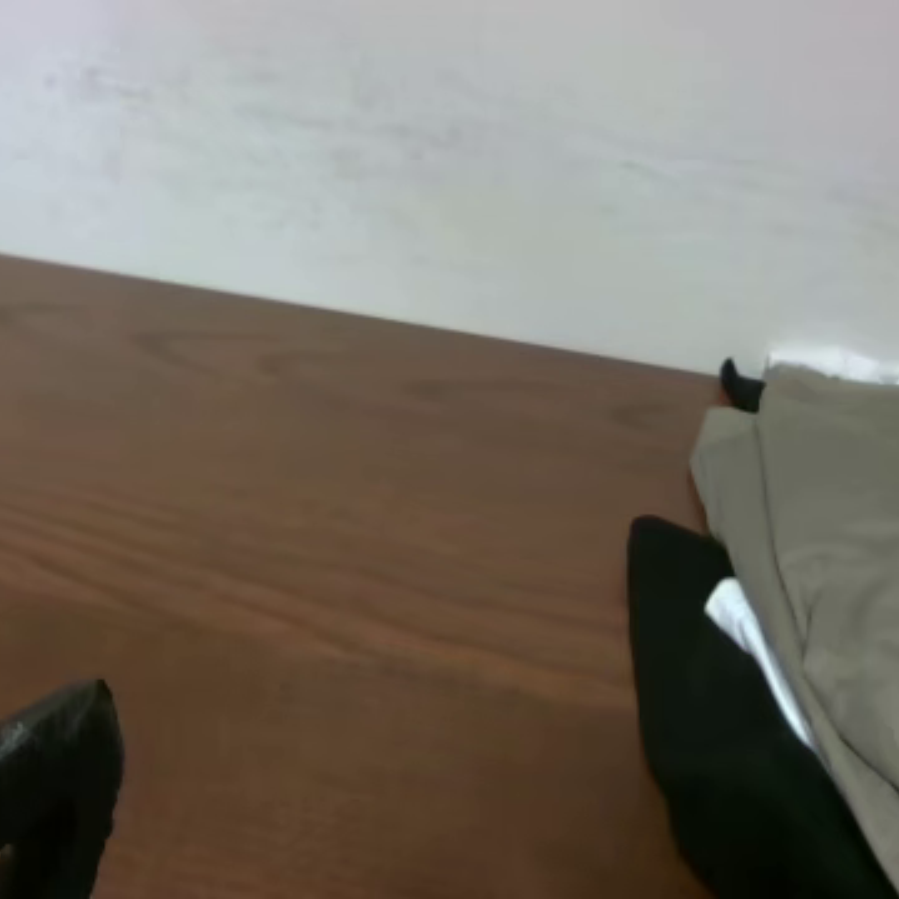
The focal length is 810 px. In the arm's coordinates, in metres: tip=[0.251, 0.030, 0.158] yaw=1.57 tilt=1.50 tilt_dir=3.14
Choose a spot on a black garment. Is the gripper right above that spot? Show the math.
Black garment: pixel (720, 727)
Where the gripper would land: below the image
Error right in the image ≈ 0.093 m
Error up in the image ≈ 0.155 m
Image right, in the arm's axes = (cos(yaw), sin(yaw)) = (cos(1.57), sin(1.57)) = (0.001, 1.000)
Image up, in the arm's axes = (-sin(yaw), cos(yaw)) = (-1.000, 0.001)
Move = error right × image right + error up × image up = 0.093 × (0.001, 1.000) + 0.155 × (-1.000, 0.001) = (-0.155, 0.093) m
New position = tip + move = (0.251, 0.030) + (-0.155, 0.093) = (0.096, 0.123) m
Distance to move = √((-0.155)² + 0.093²) = 0.181 m
Lined up (within 0.02 m)? 0.181 ≥ 0.02, so no
